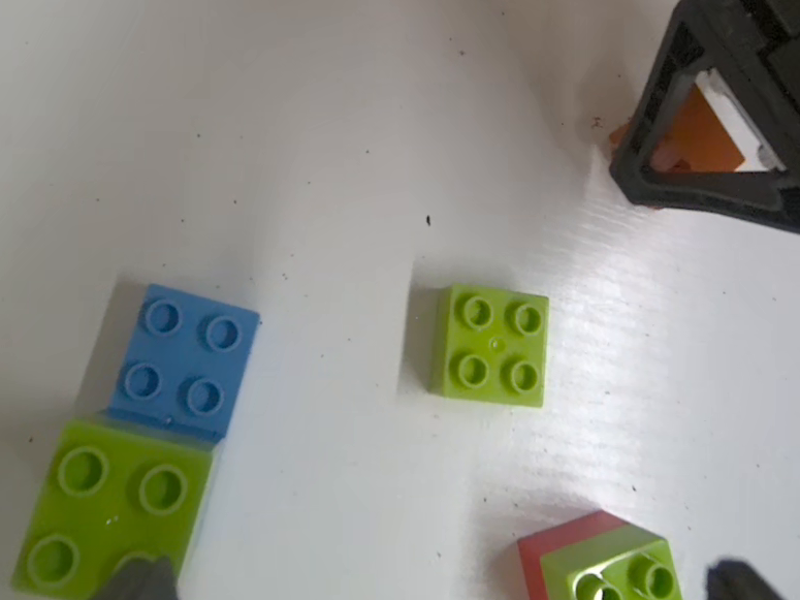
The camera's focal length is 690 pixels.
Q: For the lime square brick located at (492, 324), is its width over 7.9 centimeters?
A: no
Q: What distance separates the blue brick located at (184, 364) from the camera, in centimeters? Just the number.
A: 18.7
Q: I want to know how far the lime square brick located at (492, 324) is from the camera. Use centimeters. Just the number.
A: 21.0
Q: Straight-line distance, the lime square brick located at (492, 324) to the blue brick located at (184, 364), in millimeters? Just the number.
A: 88
